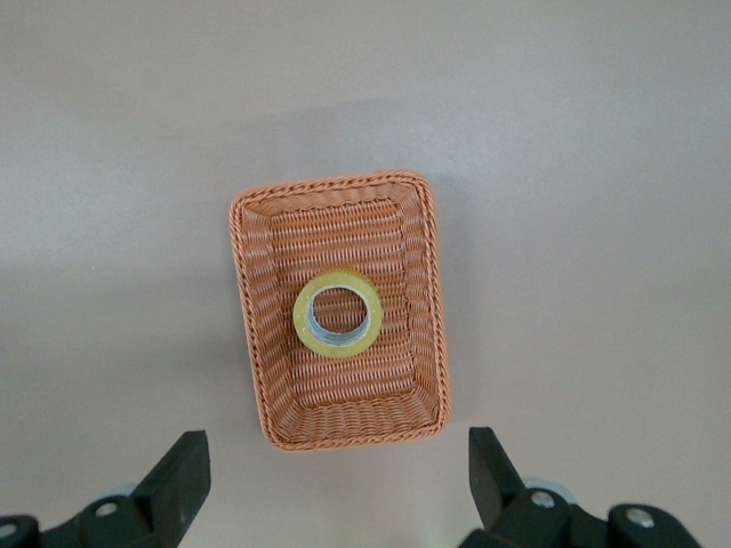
vertical error from the gripper's centerline to the shallow orange-yellow woven tray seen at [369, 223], wrist view (cm): up by 8
fingertips to the tape (cm): 41
left or right from the fingertips to the shallow orange-yellow woven tray: right
the shallow orange-yellow woven tray offset from the fingertips along pointing direction (cm): 43
